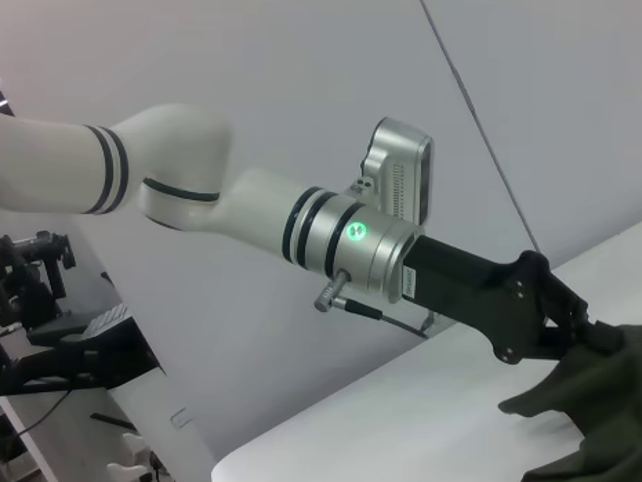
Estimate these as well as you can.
If I'm looking through this camera, how far away is pixel (263,475)? -> About 71.3 cm.
How far does the camera sit from pixel (464,156)? -> About 86.2 cm.
What's the straight distance from pixel (53,475) over to pixel (24,383)? -> About 147.5 cm.
Give me the depth of pixel (8,441). -> About 422.8 cm.
Let me know the depth of pixel (47,158). -> About 51.0 cm.
